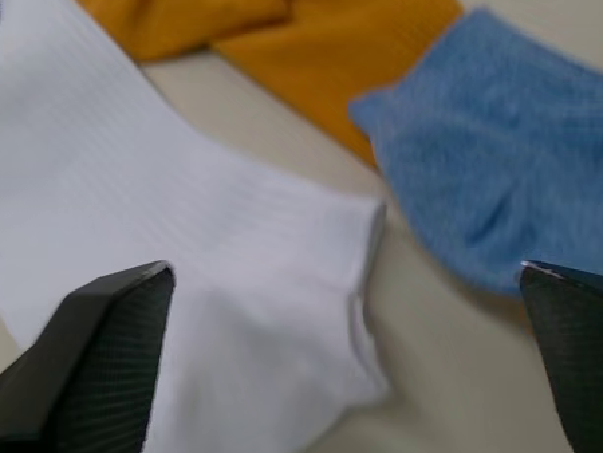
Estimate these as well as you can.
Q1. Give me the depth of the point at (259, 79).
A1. ~17.6 cm

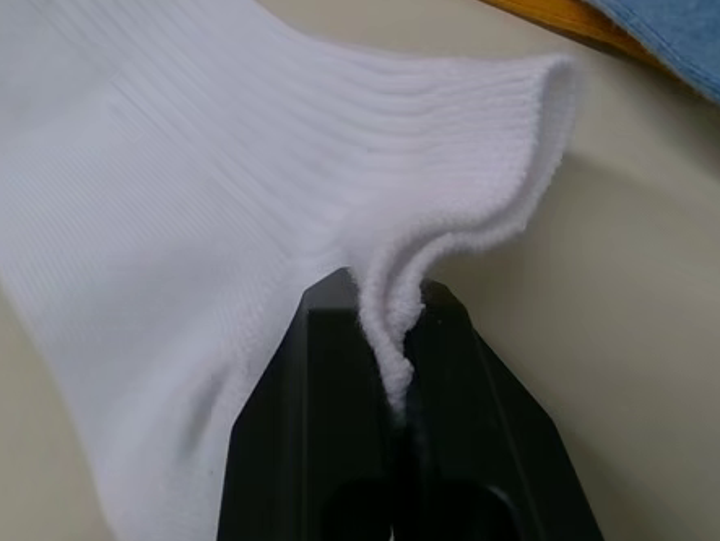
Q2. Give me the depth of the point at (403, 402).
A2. ~7.1 cm

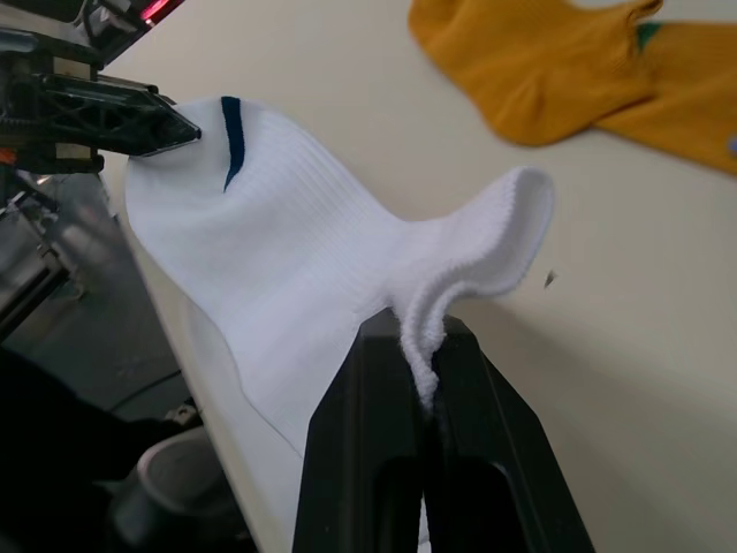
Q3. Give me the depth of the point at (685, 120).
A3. ~19.5 cm

